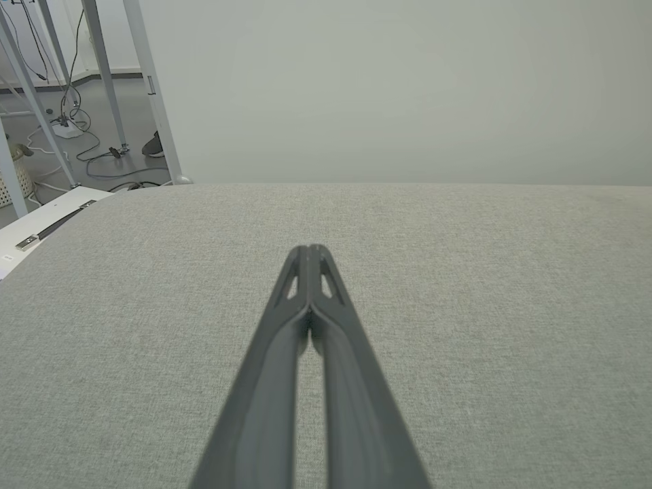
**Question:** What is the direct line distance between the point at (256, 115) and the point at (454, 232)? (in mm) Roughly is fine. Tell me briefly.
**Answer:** About 419 mm apart.

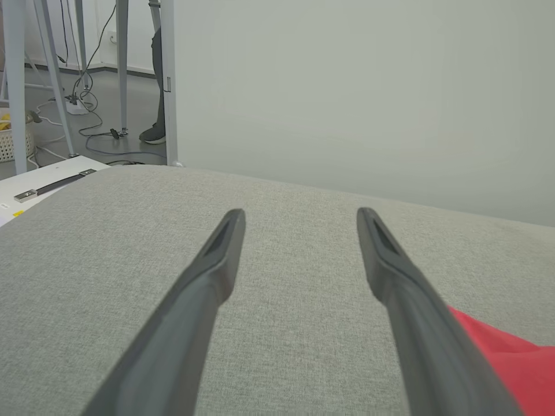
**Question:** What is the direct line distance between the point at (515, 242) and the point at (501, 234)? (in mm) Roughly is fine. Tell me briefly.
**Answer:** About 22 mm apart.

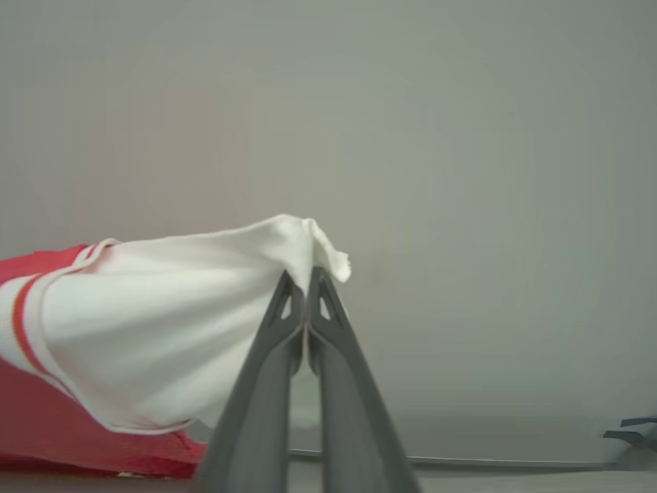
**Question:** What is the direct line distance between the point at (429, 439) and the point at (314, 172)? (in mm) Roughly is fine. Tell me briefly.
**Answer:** About 393 mm apart.

